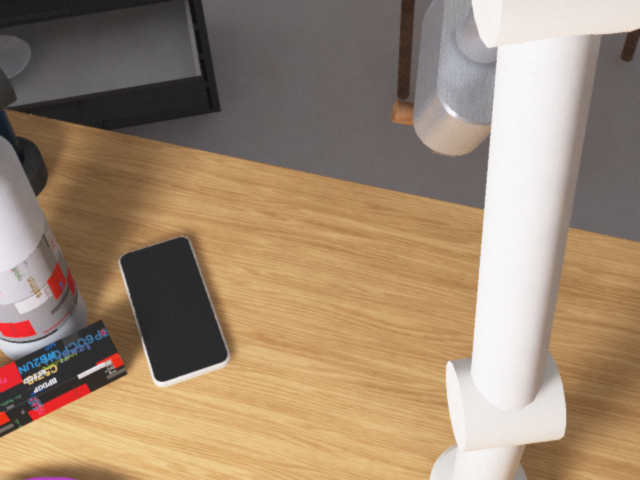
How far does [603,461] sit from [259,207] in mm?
413

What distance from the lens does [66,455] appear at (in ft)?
2.823

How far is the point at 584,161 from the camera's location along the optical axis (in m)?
2.127

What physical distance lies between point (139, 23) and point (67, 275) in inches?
49.17

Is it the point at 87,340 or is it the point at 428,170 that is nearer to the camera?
the point at 87,340

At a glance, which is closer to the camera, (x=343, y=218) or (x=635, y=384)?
(x=635, y=384)

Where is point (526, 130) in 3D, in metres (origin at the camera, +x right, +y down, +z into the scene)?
(0.100, -0.053, 0.474)

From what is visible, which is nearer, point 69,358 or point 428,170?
point 69,358

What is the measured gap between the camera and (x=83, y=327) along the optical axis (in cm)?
92.5

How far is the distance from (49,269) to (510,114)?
1.595 ft

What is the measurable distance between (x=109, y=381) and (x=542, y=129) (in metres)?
0.550

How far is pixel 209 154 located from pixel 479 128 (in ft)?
1.330

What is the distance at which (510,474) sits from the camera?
0.725 meters

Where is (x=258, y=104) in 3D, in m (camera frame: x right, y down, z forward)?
(-0.141, -0.312, 2.252)

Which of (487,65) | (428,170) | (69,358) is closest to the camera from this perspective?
(487,65)

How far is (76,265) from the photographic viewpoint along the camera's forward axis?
3.190 feet

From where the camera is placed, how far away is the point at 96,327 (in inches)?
34.97

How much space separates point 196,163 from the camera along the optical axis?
1.040 m

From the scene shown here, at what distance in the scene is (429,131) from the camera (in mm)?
745

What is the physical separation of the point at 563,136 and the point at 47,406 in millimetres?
572

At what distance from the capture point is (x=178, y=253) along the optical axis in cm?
96.6

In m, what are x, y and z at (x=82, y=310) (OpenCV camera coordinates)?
(-0.223, 0.066, 0.920)

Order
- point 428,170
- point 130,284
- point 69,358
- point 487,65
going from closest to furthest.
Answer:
point 487,65, point 69,358, point 130,284, point 428,170
